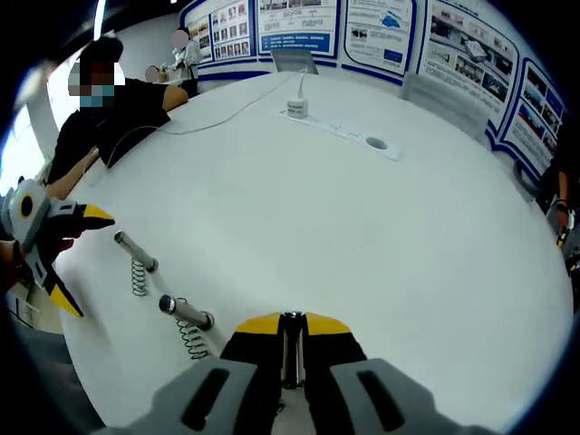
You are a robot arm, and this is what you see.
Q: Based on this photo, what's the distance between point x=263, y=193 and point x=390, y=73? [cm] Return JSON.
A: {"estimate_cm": 196}
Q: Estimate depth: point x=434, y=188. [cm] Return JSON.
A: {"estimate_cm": 23}
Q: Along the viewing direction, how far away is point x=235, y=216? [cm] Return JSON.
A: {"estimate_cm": 19}
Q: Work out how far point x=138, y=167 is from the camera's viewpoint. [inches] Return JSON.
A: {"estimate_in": 11}
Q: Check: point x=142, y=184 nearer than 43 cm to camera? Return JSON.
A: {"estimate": true}
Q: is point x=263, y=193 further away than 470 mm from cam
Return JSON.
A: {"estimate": false}
